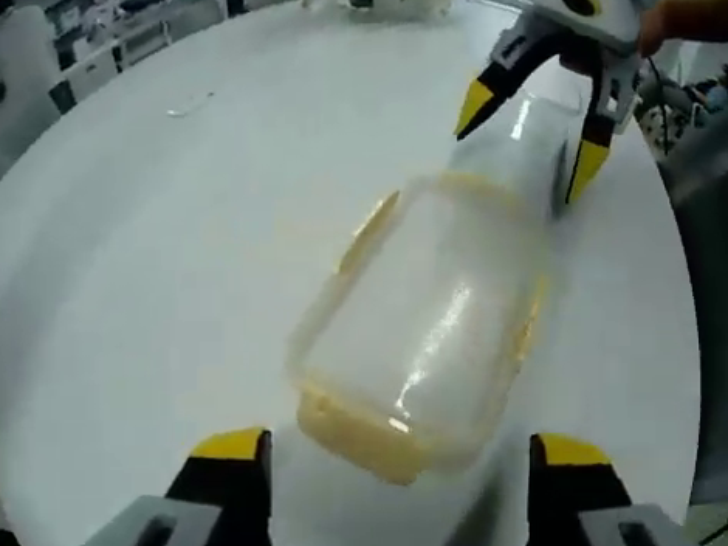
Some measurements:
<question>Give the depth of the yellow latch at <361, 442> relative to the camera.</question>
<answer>0.138 m</answer>
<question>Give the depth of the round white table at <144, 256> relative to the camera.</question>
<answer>0.207 m</answer>
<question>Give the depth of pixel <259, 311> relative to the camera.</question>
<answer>0.181 m</answer>
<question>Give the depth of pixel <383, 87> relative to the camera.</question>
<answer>0.347 m</answer>
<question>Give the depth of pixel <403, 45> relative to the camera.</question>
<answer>0.468 m</answer>
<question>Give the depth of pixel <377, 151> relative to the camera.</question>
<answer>0.265 m</answer>
